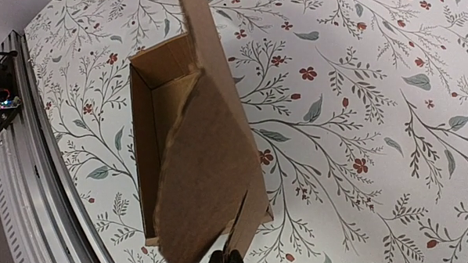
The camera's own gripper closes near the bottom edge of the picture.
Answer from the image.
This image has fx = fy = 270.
### What is the forward (approach-axis) distance from the jaw tips to the cardboard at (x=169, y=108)?
A: 197 millimeters
B: 291 millimeters
C: 630 millimeters
D: 428 millimeters
A: 197 millimeters

### sideways move needed to align with the cardboard?
A: 56 millimeters to the left
B: 56 millimeters to the right
A: 56 millimeters to the left

